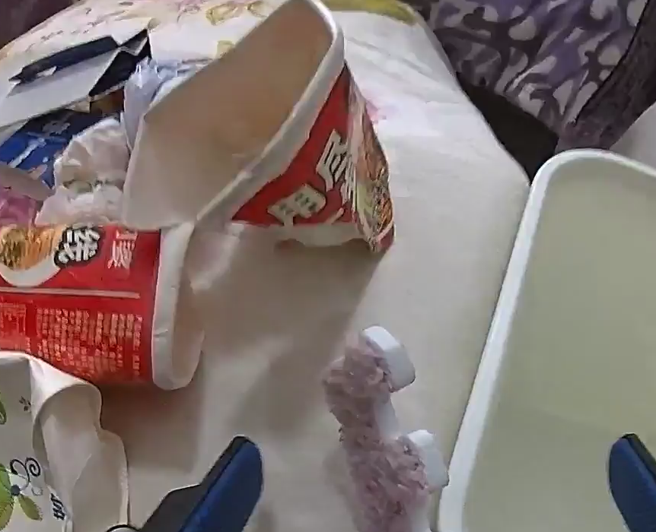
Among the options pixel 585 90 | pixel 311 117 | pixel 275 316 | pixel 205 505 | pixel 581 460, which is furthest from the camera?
pixel 585 90

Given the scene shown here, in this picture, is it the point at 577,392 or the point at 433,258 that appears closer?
the point at 433,258

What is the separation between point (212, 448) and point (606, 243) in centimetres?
21.5

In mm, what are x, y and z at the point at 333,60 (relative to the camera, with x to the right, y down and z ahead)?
(-1, -54, 115)

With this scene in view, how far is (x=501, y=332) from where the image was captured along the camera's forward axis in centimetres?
14.6

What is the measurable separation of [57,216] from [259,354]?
0.098 meters

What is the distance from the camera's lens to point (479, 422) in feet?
0.420

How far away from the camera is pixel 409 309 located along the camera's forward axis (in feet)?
0.531

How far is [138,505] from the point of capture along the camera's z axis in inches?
5.04

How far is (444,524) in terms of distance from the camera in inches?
4.39

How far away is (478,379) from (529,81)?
310mm

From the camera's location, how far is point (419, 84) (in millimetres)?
282

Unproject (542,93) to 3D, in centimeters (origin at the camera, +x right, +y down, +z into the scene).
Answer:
(17.1, -15.0, 34.5)

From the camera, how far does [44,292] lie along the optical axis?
130mm

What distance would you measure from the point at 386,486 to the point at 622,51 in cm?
42.4

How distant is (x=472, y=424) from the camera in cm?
12.8

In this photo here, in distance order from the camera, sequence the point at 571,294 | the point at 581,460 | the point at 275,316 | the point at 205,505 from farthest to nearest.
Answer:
the point at 581,460
the point at 571,294
the point at 275,316
the point at 205,505

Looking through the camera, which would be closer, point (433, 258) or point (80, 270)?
point (80, 270)

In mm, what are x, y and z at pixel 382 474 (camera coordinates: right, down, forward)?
(12, 51, 107)

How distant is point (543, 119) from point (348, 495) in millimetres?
349

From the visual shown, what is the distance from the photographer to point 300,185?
0.128 metres

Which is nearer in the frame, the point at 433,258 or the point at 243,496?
the point at 243,496

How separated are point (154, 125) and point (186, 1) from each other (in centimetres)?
32.0
